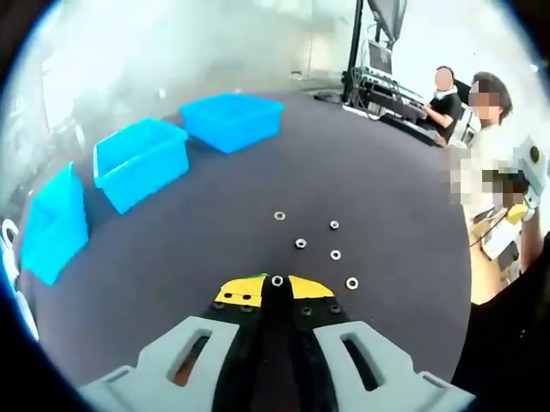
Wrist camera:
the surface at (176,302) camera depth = 99 mm
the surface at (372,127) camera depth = 401 mm
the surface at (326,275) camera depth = 127 mm
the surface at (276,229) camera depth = 157 mm
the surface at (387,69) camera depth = 939 mm
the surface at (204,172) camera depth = 211 mm
